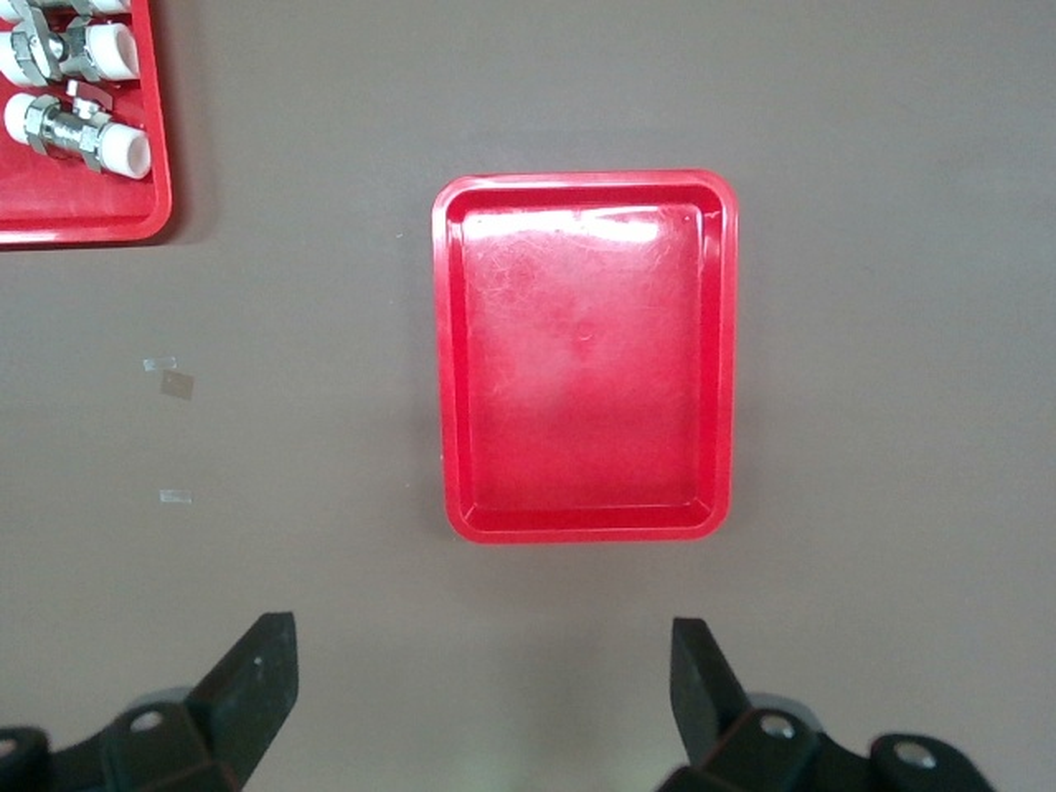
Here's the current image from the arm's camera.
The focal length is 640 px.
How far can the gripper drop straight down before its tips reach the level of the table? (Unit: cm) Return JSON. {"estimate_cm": 44.4}
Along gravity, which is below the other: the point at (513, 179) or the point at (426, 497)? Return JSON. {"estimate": "point at (426, 497)"}
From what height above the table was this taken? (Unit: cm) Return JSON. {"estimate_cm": 59.4}
